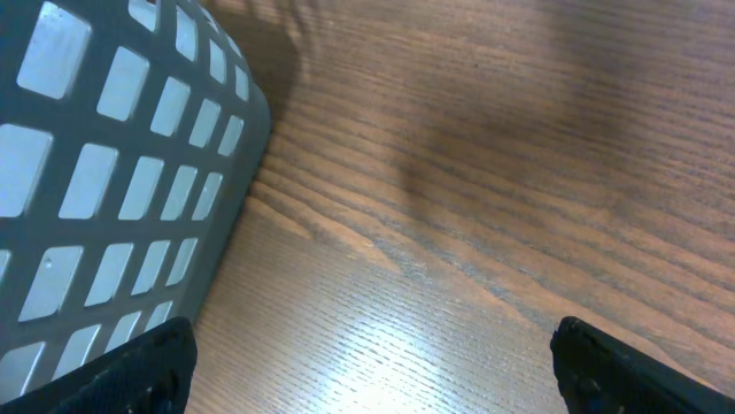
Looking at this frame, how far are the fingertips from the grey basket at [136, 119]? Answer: 4.1 in
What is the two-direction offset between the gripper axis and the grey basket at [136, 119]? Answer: left 3.0 in, then up 1.7 in
